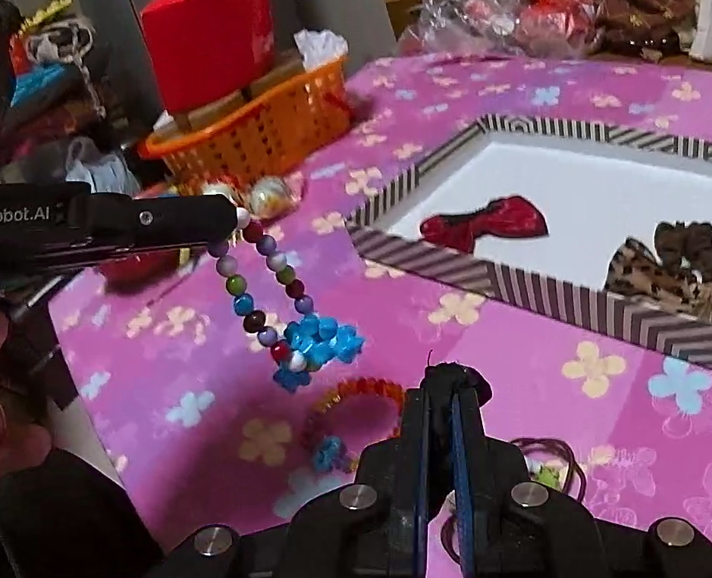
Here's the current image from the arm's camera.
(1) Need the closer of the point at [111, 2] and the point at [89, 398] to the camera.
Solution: the point at [89, 398]
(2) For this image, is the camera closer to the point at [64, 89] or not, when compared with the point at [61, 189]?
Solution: no
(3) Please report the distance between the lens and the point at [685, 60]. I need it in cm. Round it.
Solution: 67 centimeters
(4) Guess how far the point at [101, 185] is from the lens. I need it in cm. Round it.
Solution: 115 centimeters
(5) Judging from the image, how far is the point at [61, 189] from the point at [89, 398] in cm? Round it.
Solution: 36 centimeters
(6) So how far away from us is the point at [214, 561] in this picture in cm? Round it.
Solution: 7 centimeters
